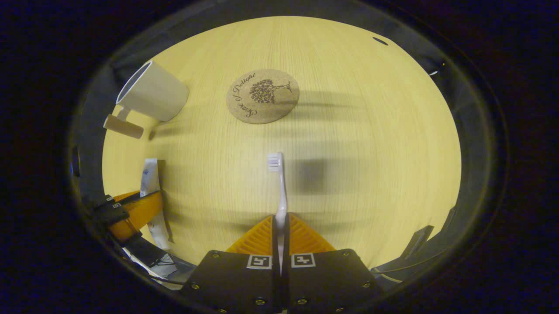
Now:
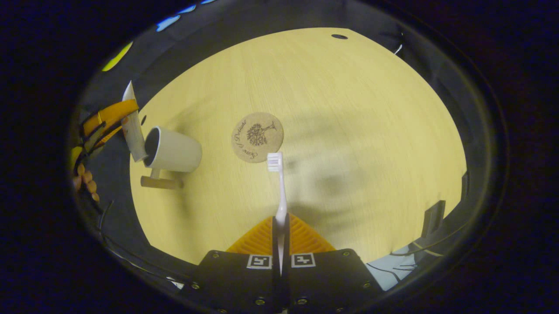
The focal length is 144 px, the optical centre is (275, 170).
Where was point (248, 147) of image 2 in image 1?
[247, 102]
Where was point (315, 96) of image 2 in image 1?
[346, 74]
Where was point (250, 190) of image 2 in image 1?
[230, 158]
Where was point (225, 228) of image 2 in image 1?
[184, 202]
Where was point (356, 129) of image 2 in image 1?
[381, 122]
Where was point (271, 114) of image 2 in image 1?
[290, 75]
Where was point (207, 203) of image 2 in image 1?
[171, 165]
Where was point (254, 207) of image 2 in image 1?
[228, 182]
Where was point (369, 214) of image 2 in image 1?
[367, 223]
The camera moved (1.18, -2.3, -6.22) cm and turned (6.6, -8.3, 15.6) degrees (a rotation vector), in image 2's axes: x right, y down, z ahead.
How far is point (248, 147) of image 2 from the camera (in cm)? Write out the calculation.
Match in image 1: (247, 102)
Lens distortion: too large to triangulate
Depth by eye ≈ 23.2 cm
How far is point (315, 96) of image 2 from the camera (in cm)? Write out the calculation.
Match in image 1: (346, 74)
Lens distortion: too large to triangulate
Depth by eye ≈ 22.1 cm
